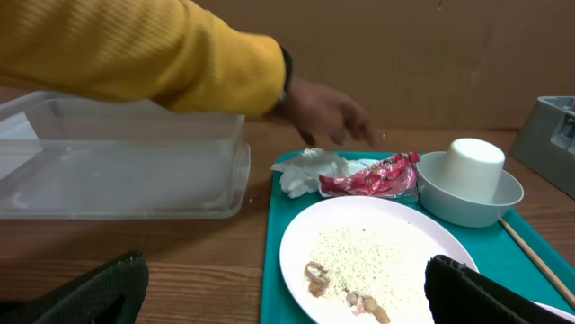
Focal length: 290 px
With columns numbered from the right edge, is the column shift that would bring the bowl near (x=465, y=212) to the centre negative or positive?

Positive

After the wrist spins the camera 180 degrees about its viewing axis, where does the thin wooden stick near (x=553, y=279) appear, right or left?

Left

